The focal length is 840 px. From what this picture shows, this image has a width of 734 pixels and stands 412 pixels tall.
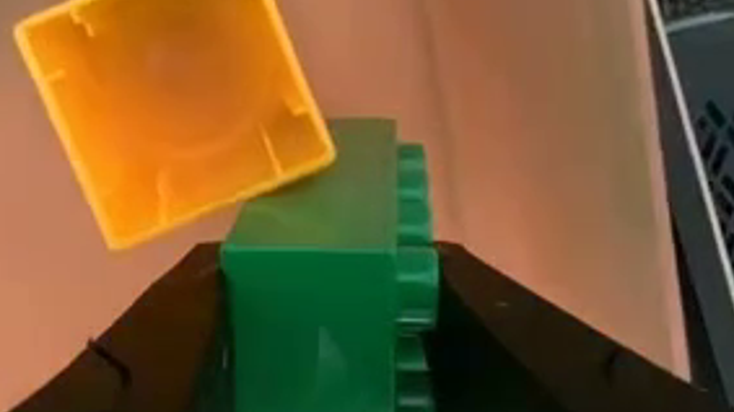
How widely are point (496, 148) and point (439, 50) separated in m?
0.021

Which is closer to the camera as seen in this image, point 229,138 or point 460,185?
point 229,138

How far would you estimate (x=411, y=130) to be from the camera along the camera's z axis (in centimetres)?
16.6

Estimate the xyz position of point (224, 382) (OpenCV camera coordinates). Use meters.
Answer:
(-0.014, 0.017, 0.082)

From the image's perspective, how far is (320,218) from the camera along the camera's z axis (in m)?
0.097

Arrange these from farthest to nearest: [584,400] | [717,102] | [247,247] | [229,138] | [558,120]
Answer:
[717,102]
[558,120]
[229,138]
[247,247]
[584,400]

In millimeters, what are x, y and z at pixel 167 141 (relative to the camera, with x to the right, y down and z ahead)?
(-28, -9, 114)

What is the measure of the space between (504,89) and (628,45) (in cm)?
4.0

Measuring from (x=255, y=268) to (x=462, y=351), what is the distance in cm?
2.3

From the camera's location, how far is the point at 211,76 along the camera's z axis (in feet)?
0.366

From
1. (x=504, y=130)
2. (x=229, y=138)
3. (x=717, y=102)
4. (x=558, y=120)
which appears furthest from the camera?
(x=717, y=102)

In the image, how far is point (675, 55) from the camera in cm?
46.4

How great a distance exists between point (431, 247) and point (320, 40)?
0.072 metres

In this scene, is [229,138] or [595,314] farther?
[595,314]

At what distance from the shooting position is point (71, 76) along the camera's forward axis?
102 millimetres

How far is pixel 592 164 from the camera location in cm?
12.6

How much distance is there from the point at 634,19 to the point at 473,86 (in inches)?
2.10

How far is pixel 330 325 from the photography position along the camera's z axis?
0.299 ft

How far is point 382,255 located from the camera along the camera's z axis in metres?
0.089

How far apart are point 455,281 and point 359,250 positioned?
0.012 meters

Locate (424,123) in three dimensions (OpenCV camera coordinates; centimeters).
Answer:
(1.1, -1.6, 16.6)

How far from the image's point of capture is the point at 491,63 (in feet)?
0.493
